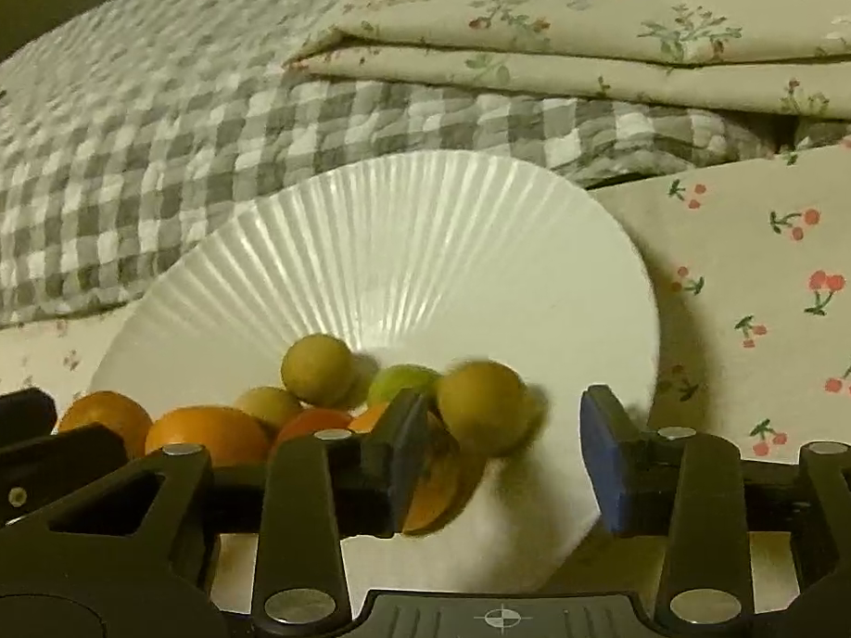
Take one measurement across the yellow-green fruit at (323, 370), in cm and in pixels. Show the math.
Real size ≈ 2.6 cm
Opposite edges: (283, 359), (353, 378)
Apparent size = √((353 - 283)² + (378 - 359)²) = 73 px
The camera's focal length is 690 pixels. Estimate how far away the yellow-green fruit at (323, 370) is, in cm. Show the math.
Depth = focal length · real size / apparent size = 690 · 2.6 / 73 = 24.6 cm
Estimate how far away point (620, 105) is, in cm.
28.4
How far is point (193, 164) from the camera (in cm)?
33.2
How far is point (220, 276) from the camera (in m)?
0.277
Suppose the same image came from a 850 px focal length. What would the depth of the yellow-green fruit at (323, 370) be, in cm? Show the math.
Depth = focal length · real size / apparent size = 850 · 2.6 / 73 = 30.3 cm
